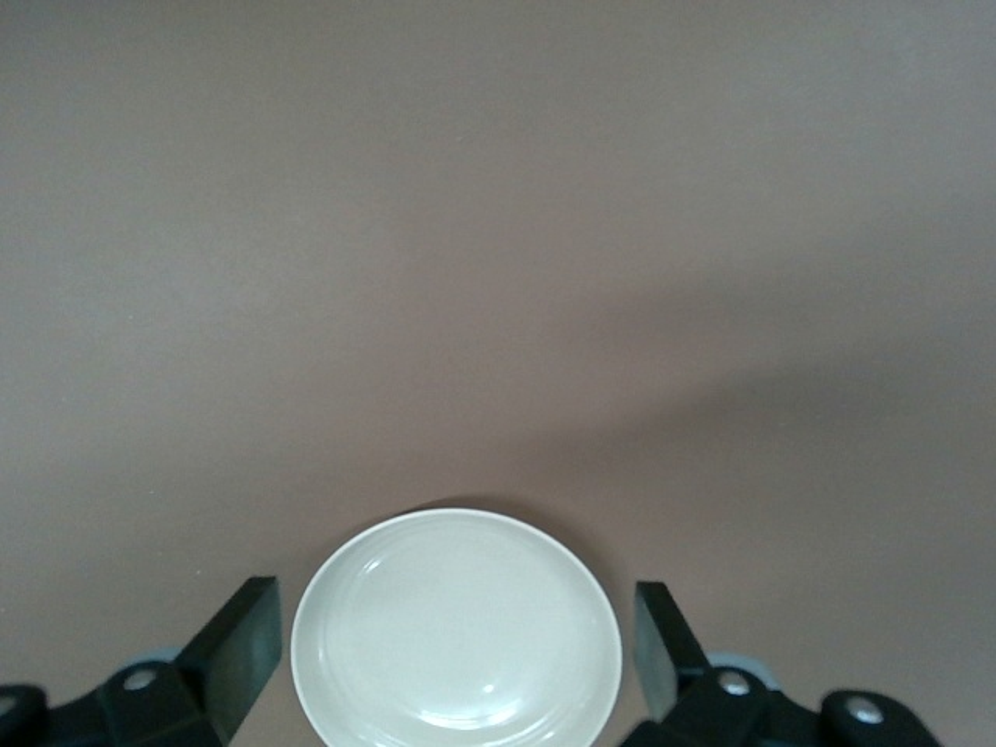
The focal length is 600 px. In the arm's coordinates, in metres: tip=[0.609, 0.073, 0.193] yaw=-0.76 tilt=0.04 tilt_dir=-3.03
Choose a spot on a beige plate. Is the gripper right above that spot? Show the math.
Beige plate: at (455, 631)
Going straight down, the gripper lands at: (488, 428)
Offset right in the picture ≈ -0.024 m
Offset up in the picture ≈ -0.130 m
Picture right, in the arm's axes = (cos(yaw), sin(yaw)) = (cos(-0.76), sin(-0.76)) = (0.725, -0.689)
Picture up, in the arm's axes = (-sin(yaw), cos(yaw)) = (0.689, 0.725)
Move = offset right × picture right + offset up × picture up = -0.024 × (0.725, -0.689) + (-0.130) × (0.689, 0.725) = (-0.107, -0.078) m
New position = tip + move = (0.609, 0.073) + (-0.107, -0.078) = (0.502, -0.005) m
Length of the move = √((-0.107)² + (-0.078)²) = 0.132 m
Lined up (within 0.02 m)? 0.132 ≥ 0.02, so no
